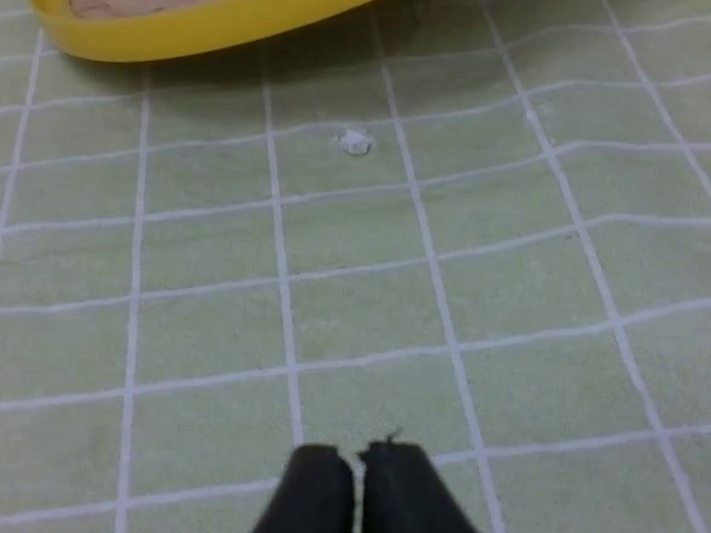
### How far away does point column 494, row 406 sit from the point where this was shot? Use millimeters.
301 millimeters

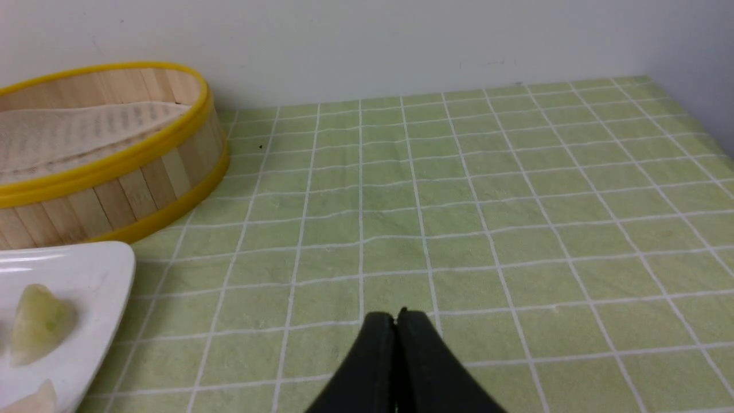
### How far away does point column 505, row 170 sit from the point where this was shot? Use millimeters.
454 millimeters

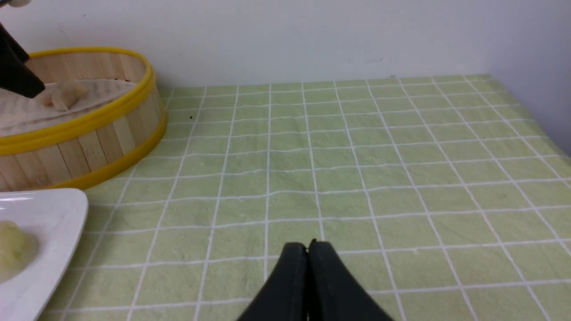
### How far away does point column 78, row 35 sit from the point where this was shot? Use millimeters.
565 millimeters

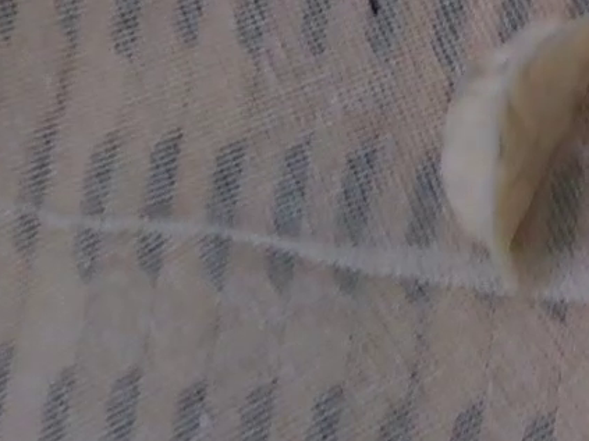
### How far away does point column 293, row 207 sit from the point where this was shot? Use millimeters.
252 millimeters

